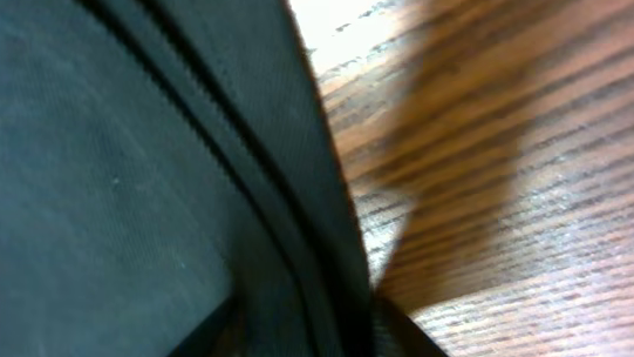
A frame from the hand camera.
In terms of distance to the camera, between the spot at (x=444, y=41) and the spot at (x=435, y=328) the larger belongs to the spot at (x=435, y=328).
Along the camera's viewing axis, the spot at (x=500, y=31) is 62 millimeters out.
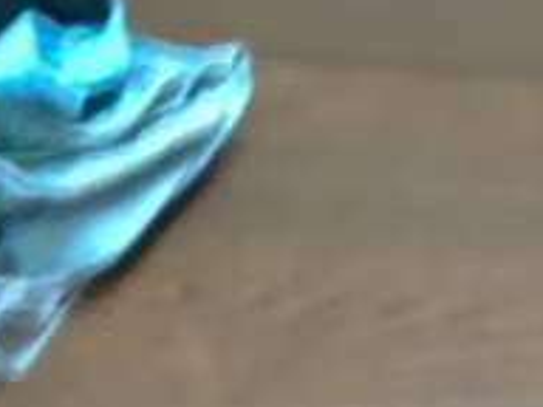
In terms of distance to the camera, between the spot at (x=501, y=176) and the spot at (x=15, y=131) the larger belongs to the spot at (x=501, y=176).
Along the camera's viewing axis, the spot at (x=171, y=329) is 391 millimeters out.
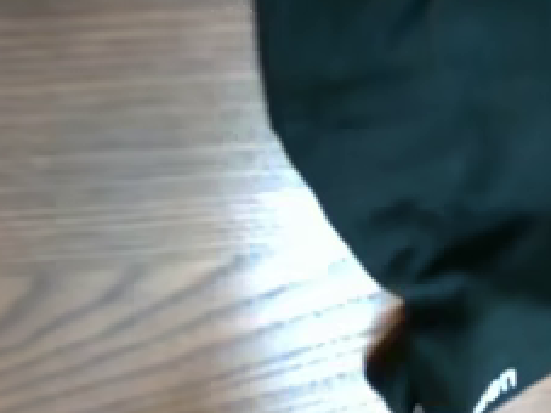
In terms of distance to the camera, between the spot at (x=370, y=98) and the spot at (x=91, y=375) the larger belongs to the spot at (x=91, y=375).
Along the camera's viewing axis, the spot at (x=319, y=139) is 240 millimeters out.
